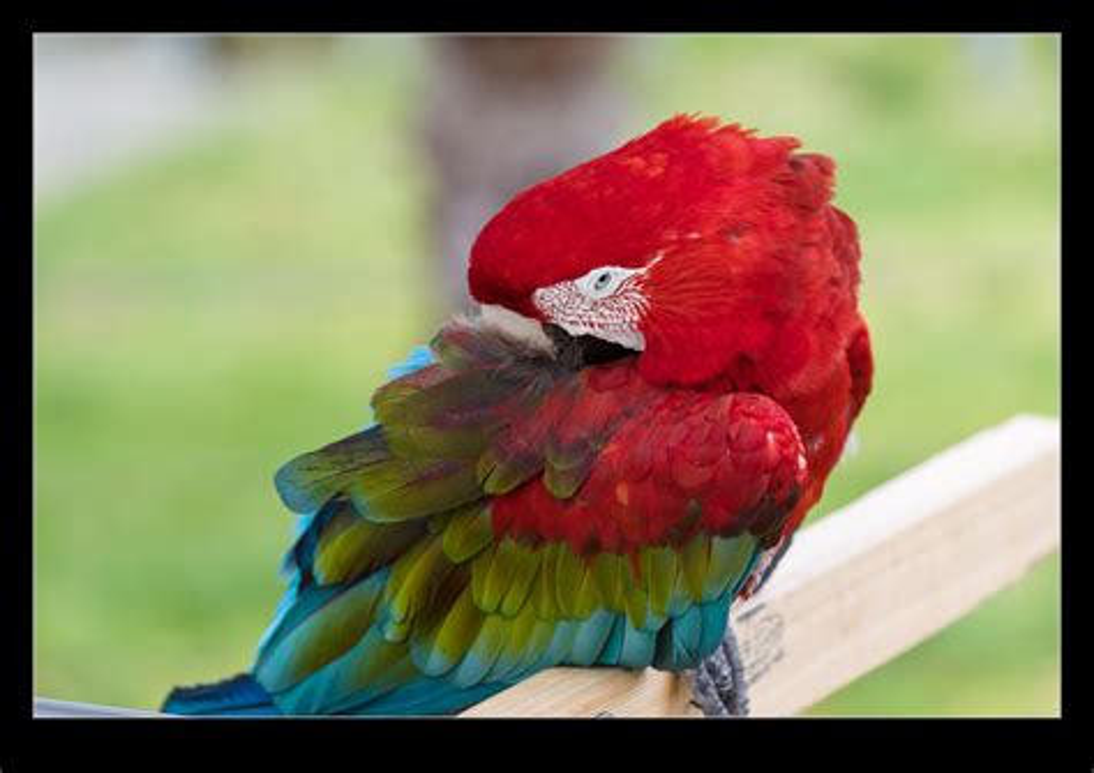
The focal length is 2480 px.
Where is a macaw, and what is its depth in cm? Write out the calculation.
Pixel: (580, 441)
Edge pixels: (171, 711), (829, 192)
Apparent span = sqrt((829 - 171)^2 + (711 - 192)^2) = 838 px
Actual span: about 41.0 cm
Depth = focal length * actual span / apparent span = 2480 * 41.0 / 838 = 121.3 cm
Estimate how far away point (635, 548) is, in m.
1.21
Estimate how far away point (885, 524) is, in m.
1.34
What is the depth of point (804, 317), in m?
1.22
